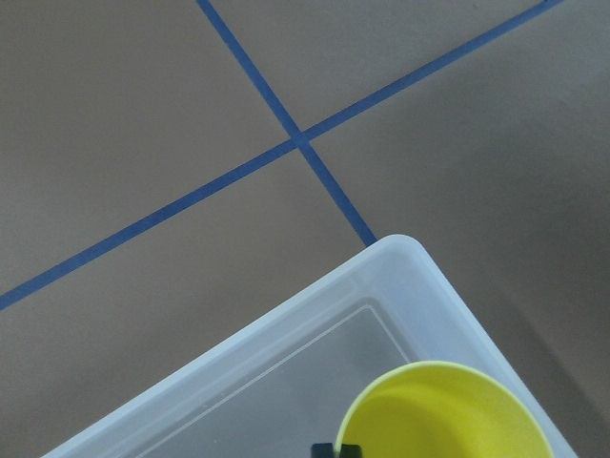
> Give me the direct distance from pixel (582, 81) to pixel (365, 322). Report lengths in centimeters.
27.7 cm
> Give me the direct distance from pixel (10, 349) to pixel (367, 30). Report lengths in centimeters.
36.7 cm
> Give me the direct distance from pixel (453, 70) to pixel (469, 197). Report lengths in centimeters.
11.6 cm
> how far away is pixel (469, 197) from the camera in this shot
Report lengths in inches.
Pixel (469, 197) sits about 13.2 in away.
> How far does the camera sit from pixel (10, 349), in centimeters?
About 29.5 cm.
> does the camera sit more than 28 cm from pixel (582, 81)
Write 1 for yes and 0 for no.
1
